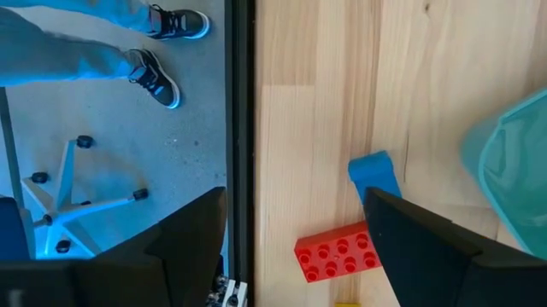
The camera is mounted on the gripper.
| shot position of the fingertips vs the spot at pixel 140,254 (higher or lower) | higher |
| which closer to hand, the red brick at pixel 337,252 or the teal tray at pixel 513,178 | red brick |
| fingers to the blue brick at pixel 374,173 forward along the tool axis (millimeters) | 87 |
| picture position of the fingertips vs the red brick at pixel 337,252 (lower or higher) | higher |
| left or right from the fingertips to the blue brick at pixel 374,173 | right |
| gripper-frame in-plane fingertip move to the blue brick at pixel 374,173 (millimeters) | 64 right, then 29 down |
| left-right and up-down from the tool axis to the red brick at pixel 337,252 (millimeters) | 41 right, then 96 down |
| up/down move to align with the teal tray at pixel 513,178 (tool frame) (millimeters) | 29 down |
